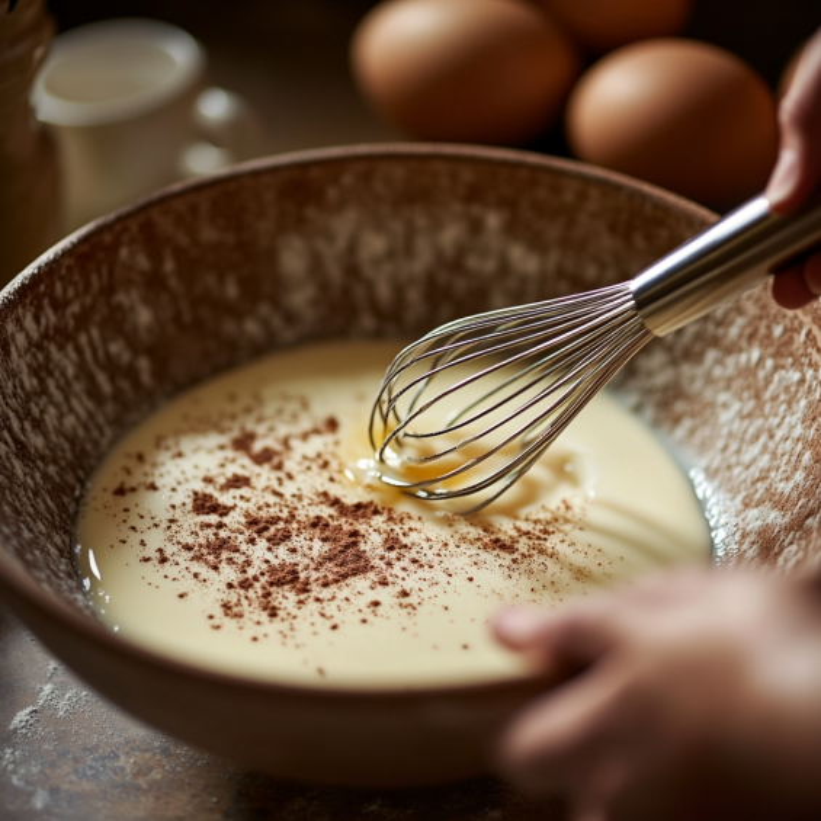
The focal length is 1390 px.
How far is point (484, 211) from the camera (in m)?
0.316
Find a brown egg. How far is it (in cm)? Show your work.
Pixel: (677, 119)
Edges: (573, 92), (775, 146)
Size in pixels = sqrt((775 - 573)^2 + (146 - 92)^2) = 209 px
Physical size: about 5.4 cm
Depth = focal length * physical size / size in pixels = 1390 * 5.4 / 209 = 35.9 cm
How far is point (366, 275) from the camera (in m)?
0.324
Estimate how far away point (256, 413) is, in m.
0.309
